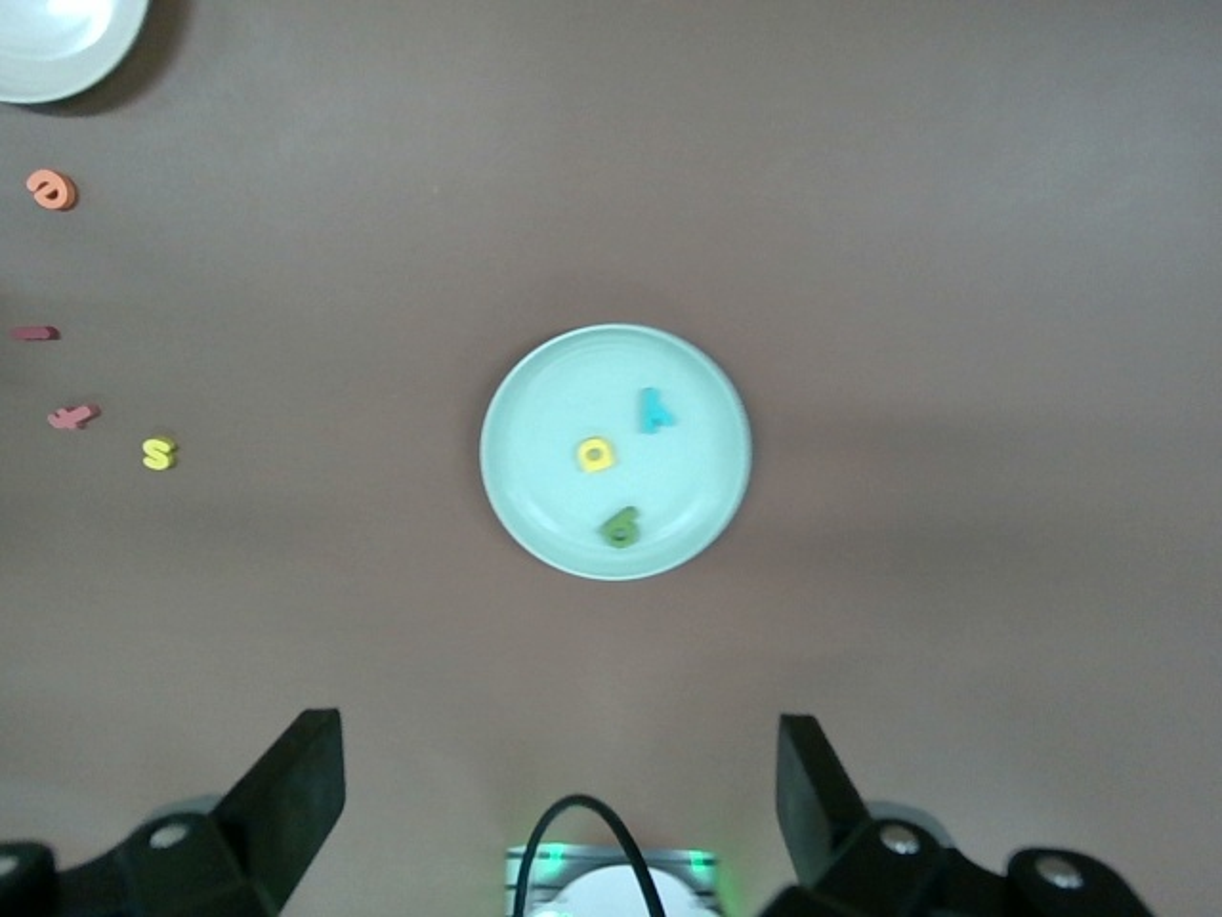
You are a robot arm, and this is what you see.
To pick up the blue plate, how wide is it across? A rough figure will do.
From the image, the width of the blue plate is estimated at 8 inches.
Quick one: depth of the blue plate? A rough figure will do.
The z-distance from the camera to the blue plate is 22 inches.
